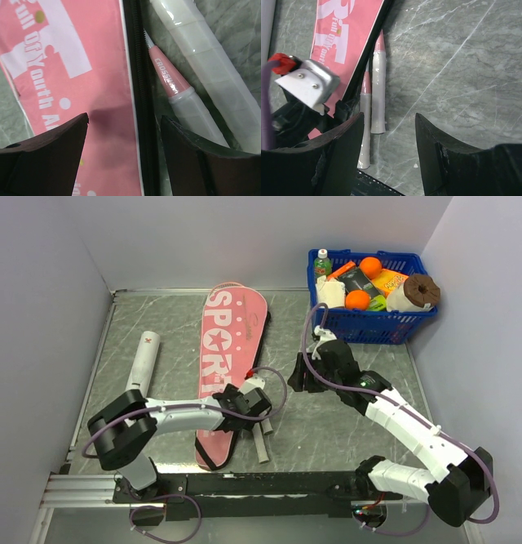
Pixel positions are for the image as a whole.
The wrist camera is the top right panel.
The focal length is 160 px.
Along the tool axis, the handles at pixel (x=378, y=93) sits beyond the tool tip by 0.125 meters.
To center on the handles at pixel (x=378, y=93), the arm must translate left.
